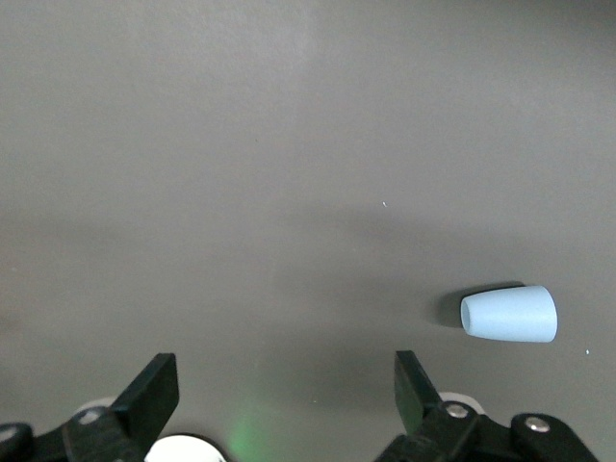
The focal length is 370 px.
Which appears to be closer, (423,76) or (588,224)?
(423,76)

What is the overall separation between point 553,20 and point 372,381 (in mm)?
549

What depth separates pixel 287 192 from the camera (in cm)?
50.5

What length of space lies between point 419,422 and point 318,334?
0.469 metres

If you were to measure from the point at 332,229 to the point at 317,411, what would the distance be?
31.9 centimetres

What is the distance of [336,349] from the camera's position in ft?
1.912

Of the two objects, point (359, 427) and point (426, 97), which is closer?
point (426, 97)

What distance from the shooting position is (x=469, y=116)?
1.548 ft

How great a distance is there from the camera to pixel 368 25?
44.0cm

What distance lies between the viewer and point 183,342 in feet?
1.908

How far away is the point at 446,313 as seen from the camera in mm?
563

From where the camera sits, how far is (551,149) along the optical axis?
484 mm

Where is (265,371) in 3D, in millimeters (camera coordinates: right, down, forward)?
(-73, 218, 597)

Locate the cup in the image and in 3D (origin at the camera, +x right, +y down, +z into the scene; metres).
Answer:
(510, 314), at (0.265, 0.105, 0.492)

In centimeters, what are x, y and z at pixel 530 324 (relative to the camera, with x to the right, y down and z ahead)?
(28.8, 11.8, 48.6)

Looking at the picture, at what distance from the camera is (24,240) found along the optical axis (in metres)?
0.530

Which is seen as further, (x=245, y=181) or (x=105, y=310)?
(x=105, y=310)

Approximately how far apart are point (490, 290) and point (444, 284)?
0.231ft
